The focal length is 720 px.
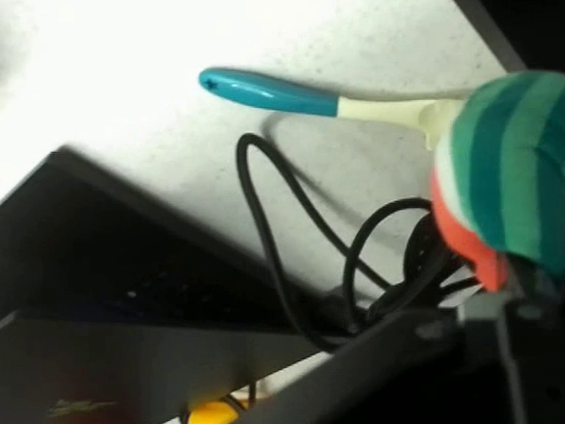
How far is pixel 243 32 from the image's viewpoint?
0.357 metres

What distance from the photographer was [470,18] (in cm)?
31.9

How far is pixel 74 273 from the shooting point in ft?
1.745

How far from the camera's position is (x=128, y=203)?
18.15 inches

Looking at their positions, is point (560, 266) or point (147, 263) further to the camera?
point (147, 263)

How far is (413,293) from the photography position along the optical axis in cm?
37.5

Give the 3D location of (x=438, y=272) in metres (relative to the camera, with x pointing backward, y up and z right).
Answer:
(-0.374, -0.032, 0.083)

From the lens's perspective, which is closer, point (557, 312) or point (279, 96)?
point (557, 312)

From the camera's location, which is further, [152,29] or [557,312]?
[152,29]

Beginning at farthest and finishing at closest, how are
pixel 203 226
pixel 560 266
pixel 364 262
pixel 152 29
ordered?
pixel 203 226, pixel 364 262, pixel 152 29, pixel 560 266

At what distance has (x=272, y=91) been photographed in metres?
0.369

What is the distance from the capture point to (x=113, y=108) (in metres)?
0.414

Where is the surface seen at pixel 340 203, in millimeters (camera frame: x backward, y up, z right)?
(-447, 5, 37)

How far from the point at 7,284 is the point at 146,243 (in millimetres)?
134

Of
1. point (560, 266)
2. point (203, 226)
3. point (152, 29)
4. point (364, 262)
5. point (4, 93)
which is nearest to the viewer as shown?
point (560, 266)

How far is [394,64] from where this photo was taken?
0.354 metres

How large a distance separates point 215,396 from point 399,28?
1.337ft

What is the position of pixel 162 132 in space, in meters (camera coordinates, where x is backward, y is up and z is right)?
(-0.423, 0.045, -0.066)

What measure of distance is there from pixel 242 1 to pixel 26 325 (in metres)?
0.203

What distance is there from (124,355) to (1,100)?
172mm

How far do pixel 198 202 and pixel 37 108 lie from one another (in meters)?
0.106

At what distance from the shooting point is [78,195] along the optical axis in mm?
464

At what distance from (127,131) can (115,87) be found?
32 mm
